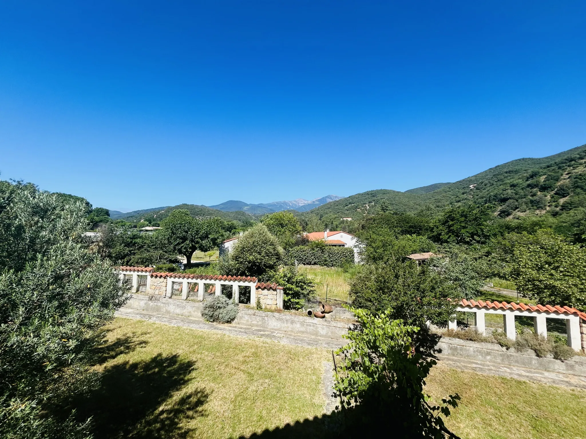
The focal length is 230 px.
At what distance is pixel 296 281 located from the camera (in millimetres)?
13266

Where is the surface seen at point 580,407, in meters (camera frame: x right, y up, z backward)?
(7.75, -5.06, -6.26)

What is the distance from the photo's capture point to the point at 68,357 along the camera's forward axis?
134 inches

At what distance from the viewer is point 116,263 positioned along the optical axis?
2041 cm

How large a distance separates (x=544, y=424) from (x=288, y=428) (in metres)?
6.25

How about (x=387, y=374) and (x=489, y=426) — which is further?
(x=489, y=426)

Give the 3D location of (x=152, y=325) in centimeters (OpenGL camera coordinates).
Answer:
(-672, -509, -1113)

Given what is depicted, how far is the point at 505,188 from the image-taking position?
69875 mm

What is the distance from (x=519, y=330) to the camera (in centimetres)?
920

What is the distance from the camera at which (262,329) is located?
10.9 metres

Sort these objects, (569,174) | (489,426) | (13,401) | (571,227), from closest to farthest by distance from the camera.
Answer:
(13,401) < (489,426) < (571,227) < (569,174)

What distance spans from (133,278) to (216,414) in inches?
472

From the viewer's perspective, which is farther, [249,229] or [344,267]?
[344,267]

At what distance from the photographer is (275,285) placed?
12109 mm

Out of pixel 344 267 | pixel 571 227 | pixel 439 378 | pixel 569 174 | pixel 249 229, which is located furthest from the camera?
pixel 569 174

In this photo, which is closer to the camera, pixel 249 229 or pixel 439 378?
pixel 439 378

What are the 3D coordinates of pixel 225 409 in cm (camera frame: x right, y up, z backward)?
(-170, -482, -588)

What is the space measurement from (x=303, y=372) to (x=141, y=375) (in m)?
5.09

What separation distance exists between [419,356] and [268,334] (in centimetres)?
852

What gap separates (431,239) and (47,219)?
50.9 meters

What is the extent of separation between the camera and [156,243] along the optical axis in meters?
27.7

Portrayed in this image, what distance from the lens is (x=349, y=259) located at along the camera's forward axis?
2962cm

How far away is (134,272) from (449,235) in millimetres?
45621
